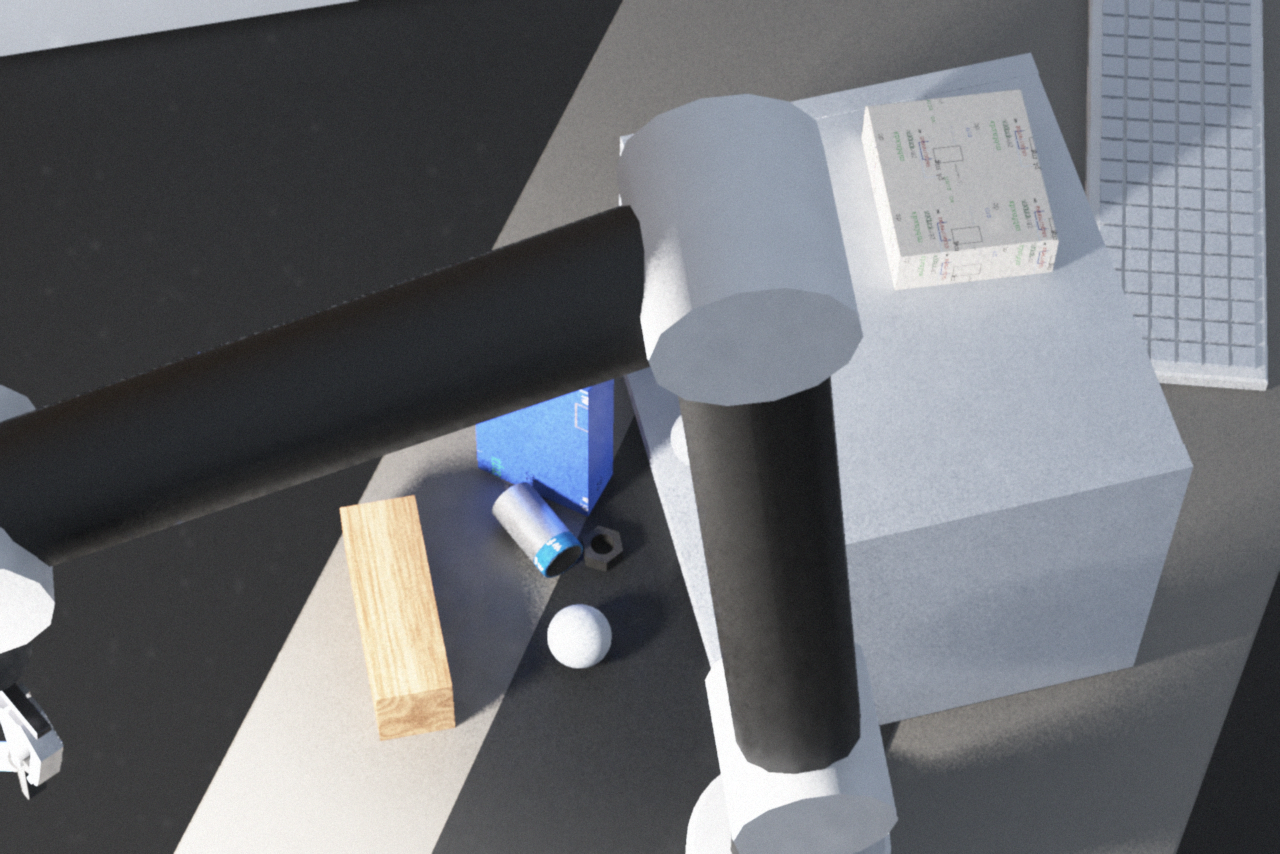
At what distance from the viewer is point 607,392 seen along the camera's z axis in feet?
7.574

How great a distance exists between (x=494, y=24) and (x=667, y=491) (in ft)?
3.642

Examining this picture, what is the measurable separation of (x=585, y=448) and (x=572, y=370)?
27.09 inches

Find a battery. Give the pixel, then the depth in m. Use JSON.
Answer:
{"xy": [537, 529], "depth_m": 2.360}

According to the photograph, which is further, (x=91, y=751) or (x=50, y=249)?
(x=50, y=249)

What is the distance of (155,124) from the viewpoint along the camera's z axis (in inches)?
131.29

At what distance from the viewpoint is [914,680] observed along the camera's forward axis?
2277mm

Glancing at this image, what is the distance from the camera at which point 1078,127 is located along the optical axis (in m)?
2.578

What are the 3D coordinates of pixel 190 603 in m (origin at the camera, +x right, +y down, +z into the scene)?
(-0.397, 0.156, 3.072)

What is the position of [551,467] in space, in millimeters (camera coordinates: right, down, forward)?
(-60, 28, 2367)

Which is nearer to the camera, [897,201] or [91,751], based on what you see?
[897,201]

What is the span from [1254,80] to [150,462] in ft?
3.839

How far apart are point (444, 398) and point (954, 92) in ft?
2.327

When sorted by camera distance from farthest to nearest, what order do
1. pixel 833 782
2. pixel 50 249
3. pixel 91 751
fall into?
pixel 50 249
pixel 91 751
pixel 833 782

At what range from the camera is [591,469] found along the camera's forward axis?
2.355 meters

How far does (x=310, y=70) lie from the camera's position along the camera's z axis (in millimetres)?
3370

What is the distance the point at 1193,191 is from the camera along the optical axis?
2.530 meters

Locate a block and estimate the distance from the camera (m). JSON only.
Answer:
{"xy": [398, 618], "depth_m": 2.292}

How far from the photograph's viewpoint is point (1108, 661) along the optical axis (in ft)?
7.648
